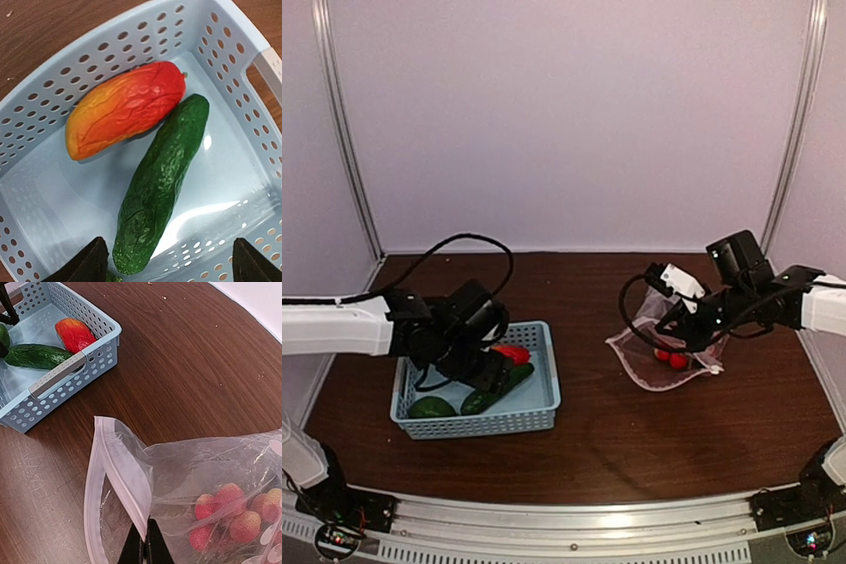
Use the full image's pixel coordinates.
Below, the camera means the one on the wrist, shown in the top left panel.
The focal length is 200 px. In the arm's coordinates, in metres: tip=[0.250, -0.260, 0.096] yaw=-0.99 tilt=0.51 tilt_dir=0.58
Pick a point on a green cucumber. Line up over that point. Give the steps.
Green cucumber: pixel (163, 181)
Spot straight below the gripper: (169, 221)
Gap right in the picture ≈ -0.005 m
Gap up in the picture ≈ 0.032 m
Picture right, in the arm's axes = (cos(yaw), sin(yaw)) = (cos(-0.99), sin(-0.99)) = (0.549, -0.836)
Picture up, in the arm's axes = (-sin(yaw), cos(yaw)) = (0.836, 0.549)
Move = gap right · picture right + gap up · picture up = -0.005 · (0.549, -0.836) + 0.032 · (0.836, 0.549) = (0.024, 0.022) m
New position = tip + move = (0.250, -0.260) + (0.024, 0.022) = (0.274, -0.238) m
Length of the move = √(0.024² + 0.022²) = 0.033 m
Lined up already (within 0.02 m)? 0.033 ≥ 0.02, so no
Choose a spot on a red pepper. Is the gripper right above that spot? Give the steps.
Red pepper: pixel (127, 108)
Spot straight below the gripper: (169, 221)
Gap right in the picture ≈ -0.030 m
Gap up in the picture ≈ 0.083 m
Picture right, in the arm's axes = (cos(yaw), sin(yaw)) = (cos(-0.99), sin(-0.99)) = (0.549, -0.836)
Picture up, in the arm's axes = (-sin(yaw), cos(yaw)) = (0.836, 0.549)
Move = gap right · picture right + gap up · picture up = -0.030 · (0.549, -0.836) + 0.083 · (0.836, 0.549) = (0.053, 0.071) m
New position = tip + move = (0.250, -0.260) + (0.053, 0.071) = (0.303, -0.189) m
Length of the move = √(0.053² + 0.071²) = 0.089 m
Lined up (within 0.02 m)? 0.089 ≥ 0.02, so no
